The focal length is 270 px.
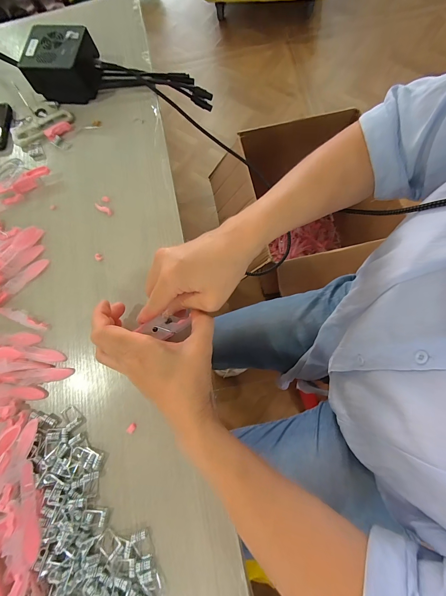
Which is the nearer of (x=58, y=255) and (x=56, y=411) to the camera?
(x=56, y=411)

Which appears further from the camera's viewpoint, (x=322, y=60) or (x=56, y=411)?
(x=322, y=60)

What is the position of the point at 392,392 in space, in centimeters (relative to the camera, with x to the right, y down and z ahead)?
(14.9, 8.3, 23.9)

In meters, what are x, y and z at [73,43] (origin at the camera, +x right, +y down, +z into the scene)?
(-0.189, -0.322, 0.346)

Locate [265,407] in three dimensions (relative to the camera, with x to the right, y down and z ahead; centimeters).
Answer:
(14.7, 37.6, 93.6)

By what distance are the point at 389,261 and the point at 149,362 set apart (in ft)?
0.74

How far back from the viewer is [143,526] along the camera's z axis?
0.832 ft

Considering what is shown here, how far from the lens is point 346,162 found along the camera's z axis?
0.851ft

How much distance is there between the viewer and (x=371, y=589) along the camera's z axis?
183mm

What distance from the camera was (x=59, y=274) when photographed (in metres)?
0.32

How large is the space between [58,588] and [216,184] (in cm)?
92.1

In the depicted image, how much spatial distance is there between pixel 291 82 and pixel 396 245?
1.44 metres

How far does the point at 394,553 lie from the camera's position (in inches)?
7.68

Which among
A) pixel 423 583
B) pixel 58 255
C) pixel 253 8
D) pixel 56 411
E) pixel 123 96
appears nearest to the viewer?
pixel 423 583

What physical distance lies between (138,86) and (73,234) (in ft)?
0.74

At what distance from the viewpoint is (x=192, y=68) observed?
142.1cm

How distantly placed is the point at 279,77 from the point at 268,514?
5.388ft

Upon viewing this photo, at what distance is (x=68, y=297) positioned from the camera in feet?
1.04

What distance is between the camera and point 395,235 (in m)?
0.25

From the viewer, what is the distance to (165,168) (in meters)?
0.34

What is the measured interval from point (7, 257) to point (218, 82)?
152.1cm

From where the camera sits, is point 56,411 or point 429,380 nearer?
point 429,380

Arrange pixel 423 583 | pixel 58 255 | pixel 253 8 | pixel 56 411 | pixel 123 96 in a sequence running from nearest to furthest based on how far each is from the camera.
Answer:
1. pixel 423 583
2. pixel 56 411
3. pixel 58 255
4. pixel 123 96
5. pixel 253 8
